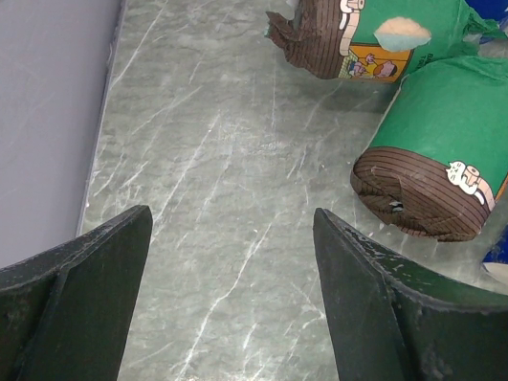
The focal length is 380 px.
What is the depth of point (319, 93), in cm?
41.0
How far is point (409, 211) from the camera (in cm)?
30.2
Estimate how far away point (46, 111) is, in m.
0.359
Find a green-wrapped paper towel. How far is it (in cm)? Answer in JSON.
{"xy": [448, 148], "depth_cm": 28.3}
